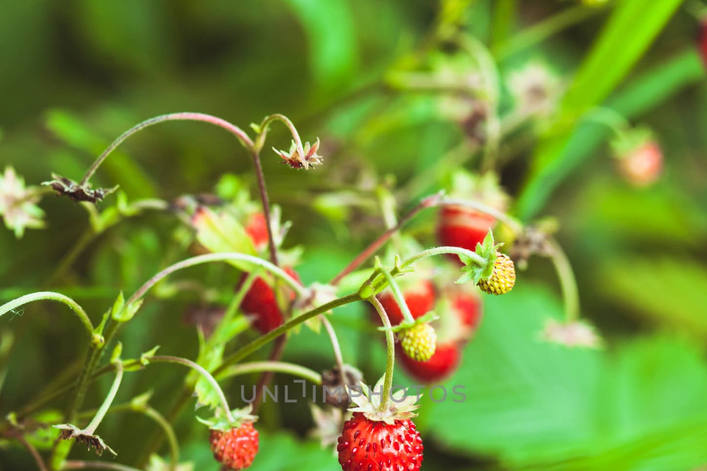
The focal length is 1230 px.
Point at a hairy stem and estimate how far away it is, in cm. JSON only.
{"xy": [211, 260], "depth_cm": 18.0}
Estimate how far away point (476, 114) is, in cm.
26.3
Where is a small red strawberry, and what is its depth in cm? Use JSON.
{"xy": [381, 448], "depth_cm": 16.5}
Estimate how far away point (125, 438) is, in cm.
22.9
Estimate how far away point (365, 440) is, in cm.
16.5
